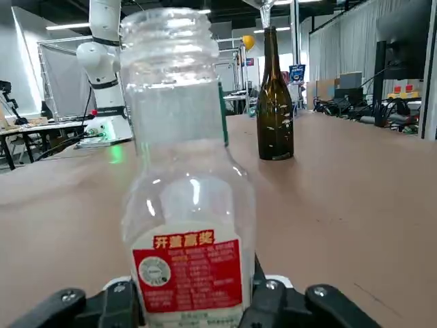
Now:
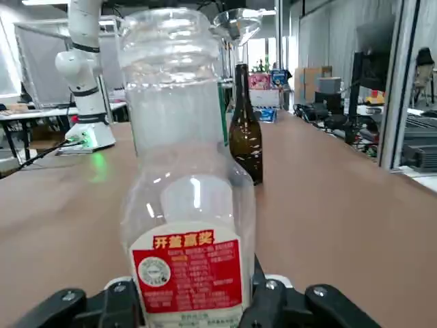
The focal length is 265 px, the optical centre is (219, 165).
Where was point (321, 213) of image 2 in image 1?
[368, 176]
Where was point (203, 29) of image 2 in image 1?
moved
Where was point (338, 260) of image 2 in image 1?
[402, 211]
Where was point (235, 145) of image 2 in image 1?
[263, 117]
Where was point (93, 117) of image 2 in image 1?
[112, 109]
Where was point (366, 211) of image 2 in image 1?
[420, 172]
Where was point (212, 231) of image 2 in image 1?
moved
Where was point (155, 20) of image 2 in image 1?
moved
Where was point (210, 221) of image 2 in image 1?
moved
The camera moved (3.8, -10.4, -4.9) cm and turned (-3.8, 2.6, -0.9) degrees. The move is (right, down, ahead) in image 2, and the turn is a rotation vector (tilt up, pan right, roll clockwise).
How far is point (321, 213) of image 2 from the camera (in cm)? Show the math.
Same point in image 1: (368, 176)
Lens distortion: small
Without the rotation = (368, 176) rotated by (3.8, -2.6, 0.9) degrees = (352, 161)
Shift in y = 161 − 213 = -52 px
Pixels from centre = 161 − 165 = -4 px
Depth = (focal length × move down − pixels from centre × move ahead) ÷ shift = (265 × (-10.4) − (-4) × (-4.9)) ÷ (-52) = (-2756 − 19.6) ÷ (-52) = -2775.6 ÷ (-52) = 53.4 cm
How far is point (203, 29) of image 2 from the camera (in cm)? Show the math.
Same point in image 1: it moved, so can't triangulate
Depth by eye ≈ 10.4 cm
